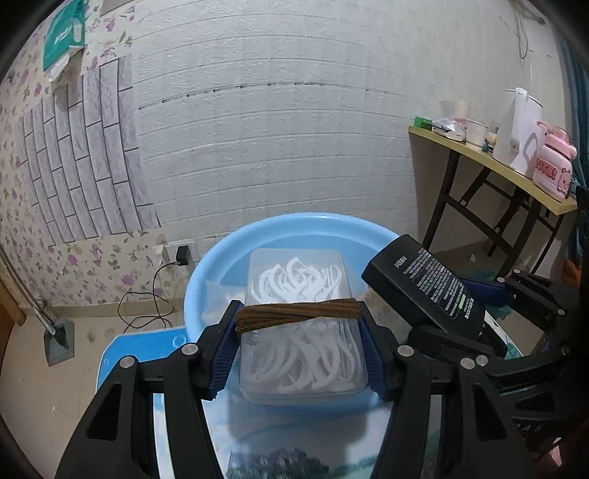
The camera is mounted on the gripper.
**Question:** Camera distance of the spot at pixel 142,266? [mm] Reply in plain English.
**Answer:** In camera coordinates, the spot at pixel 142,266 has a depth of 739 millimeters.

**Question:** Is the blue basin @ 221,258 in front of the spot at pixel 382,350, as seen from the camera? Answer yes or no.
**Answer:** no

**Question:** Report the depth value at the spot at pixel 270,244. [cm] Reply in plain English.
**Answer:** In this image, the depth of the spot at pixel 270,244 is roughly 29.4 centimeters.

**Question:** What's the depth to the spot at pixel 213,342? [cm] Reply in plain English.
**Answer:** The depth of the spot at pixel 213,342 is 8.0 centimeters.

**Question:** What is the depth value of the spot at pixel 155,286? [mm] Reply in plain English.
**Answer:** In this image, the depth of the spot at pixel 155,286 is roughly 799 millimeters.

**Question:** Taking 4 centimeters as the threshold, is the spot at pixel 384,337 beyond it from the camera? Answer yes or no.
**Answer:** yes

